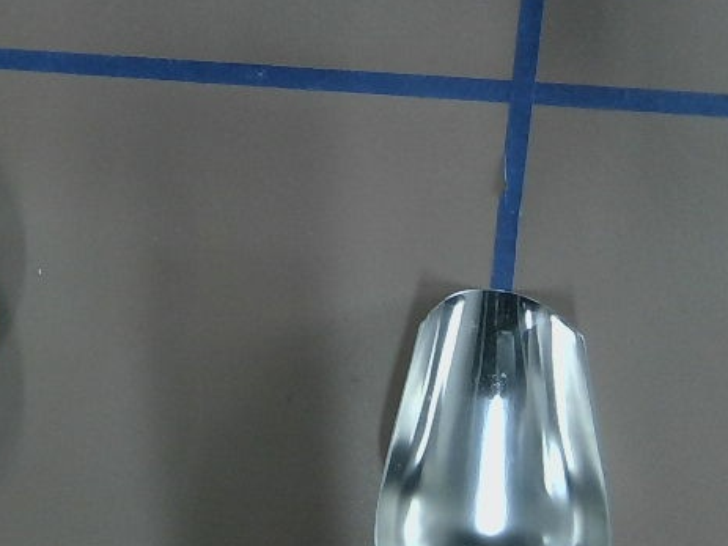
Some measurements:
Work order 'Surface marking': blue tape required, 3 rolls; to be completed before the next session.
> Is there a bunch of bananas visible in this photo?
No, there is not.
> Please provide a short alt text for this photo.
A shiny, tapered metallic object above a greyish surface marked with crossing blue lines.
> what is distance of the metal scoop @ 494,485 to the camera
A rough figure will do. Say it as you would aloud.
thirty-two centimetres
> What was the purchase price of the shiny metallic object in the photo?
The photo cannot show this.
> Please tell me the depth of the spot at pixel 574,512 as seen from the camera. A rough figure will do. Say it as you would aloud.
thirty-three centimetres
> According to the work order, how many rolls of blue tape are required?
3 rolls
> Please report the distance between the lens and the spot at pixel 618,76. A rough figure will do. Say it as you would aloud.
thirty-two centimetres
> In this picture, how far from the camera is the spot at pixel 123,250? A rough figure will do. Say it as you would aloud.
thirty-four centimetres
